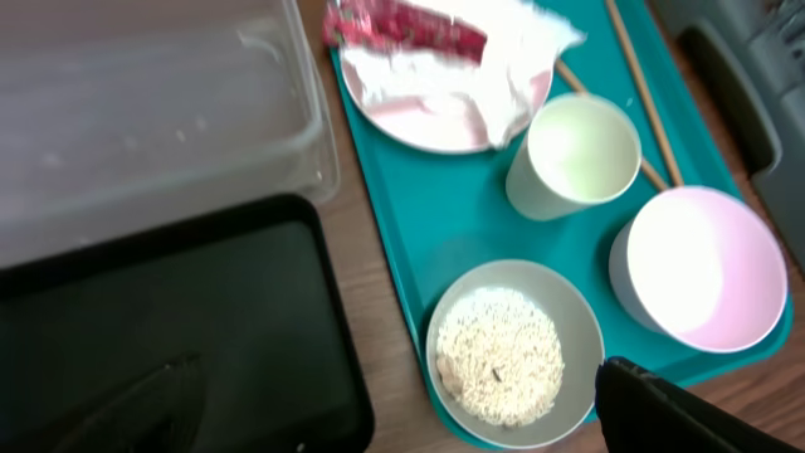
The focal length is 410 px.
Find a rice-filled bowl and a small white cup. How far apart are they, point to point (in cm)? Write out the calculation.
Rice-filled bowl: pixel (516, 341), depth ≈ 30.7 cm
Small white cup: pixel (574, 170), depth ≈ 33.1 cm
Difference across the image ≈ 14.3 cm
Depth difference = 33.1 − 30.7 = 2.4 cm
Straight-line distance = √(difference across the image² + depth difference²) = √(14.3² + 2.4²) = 14.5 cm
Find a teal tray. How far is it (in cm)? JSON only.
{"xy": [450, 225], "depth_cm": 33.7}
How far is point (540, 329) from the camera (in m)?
0.31
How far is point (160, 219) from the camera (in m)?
0.28
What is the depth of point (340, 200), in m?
0.34
